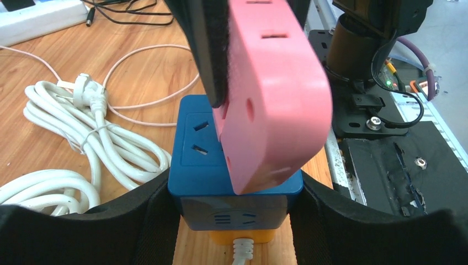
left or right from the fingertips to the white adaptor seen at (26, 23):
Left
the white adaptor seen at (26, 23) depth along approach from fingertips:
241 millimetres
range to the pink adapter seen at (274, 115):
46 millimetres
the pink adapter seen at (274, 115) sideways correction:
9 millimetres to the right
